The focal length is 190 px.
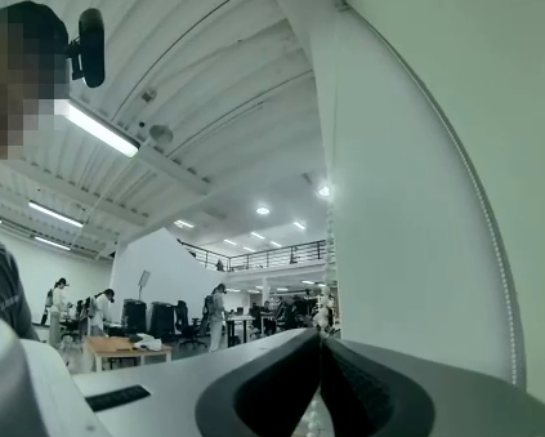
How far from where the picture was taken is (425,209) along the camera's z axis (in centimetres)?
20.1

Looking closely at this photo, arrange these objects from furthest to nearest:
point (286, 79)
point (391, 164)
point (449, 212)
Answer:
1. point (286, 79)
2. point (391, 164)
3. point (449, 212)

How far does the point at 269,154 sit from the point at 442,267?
1953mm

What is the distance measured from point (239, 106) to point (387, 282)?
5.456 ft

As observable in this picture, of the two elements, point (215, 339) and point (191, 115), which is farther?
point (215, 339)

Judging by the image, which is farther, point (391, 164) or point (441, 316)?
point (391, 164)

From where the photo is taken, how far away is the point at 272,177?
6.346ft

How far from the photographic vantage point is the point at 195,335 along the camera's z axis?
12.775 ft

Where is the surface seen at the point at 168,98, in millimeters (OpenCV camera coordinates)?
(-852, -935, 1406)

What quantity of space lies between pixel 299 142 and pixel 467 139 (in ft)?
5.645

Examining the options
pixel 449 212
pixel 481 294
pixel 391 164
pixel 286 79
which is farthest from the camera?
pixel 286 79

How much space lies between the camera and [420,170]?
221 millimetres

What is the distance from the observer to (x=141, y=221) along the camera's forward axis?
3.344 metres

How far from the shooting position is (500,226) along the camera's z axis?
0.433 feet

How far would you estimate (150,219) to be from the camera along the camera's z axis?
3183 millimetres

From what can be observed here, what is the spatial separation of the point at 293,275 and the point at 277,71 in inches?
138.18

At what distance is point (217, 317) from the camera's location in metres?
3.401

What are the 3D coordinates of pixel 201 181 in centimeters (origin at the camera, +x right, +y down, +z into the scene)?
(-86.1, -45.2, 238.8)

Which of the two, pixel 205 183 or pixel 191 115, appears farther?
pixel 205 183

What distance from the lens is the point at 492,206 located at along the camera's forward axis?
5.65 inches

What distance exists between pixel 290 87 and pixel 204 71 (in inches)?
24.16

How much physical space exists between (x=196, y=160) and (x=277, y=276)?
2.869 m

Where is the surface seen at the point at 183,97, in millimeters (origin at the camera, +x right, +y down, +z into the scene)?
(-721, -934, 1408)
